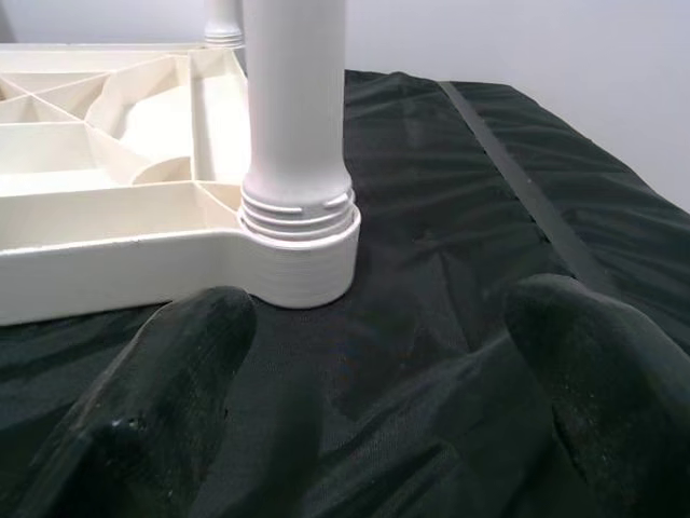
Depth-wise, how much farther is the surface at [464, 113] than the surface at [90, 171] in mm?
180 mm
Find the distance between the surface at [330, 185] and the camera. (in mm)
174 mm
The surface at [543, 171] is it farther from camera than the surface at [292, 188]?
yep
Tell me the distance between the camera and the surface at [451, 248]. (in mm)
249 mm
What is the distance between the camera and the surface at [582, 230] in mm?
269 mm
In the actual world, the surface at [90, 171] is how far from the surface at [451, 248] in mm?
230 mm
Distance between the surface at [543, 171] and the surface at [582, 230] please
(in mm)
90 mm
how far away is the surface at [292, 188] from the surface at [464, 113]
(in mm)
346 mm
